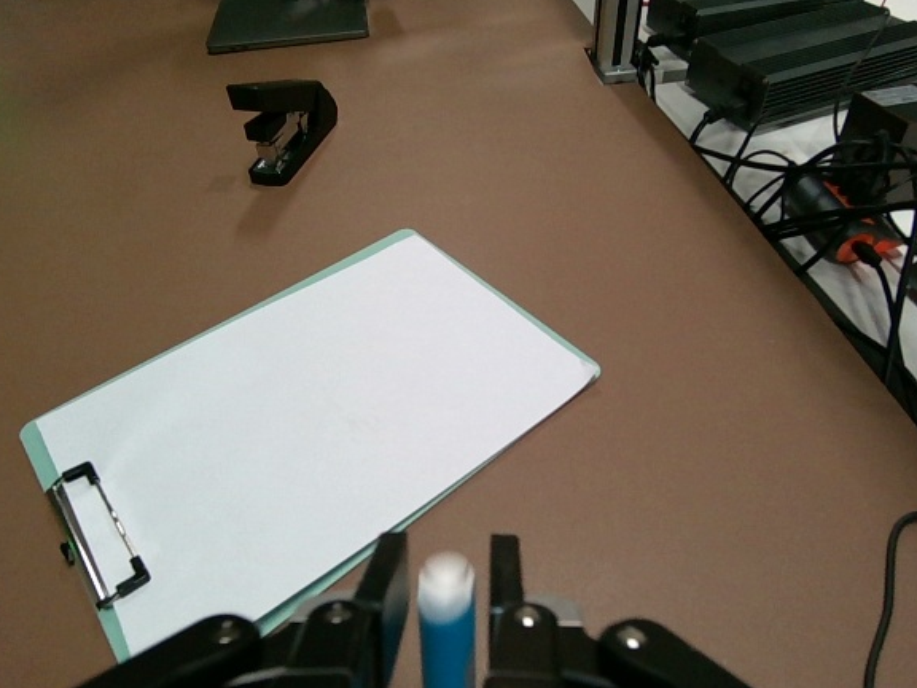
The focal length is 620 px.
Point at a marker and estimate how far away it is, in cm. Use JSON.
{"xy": [446, 641], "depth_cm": 15.0}
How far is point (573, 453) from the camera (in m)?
0.367
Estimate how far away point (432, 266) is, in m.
0.489
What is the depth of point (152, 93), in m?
0.731
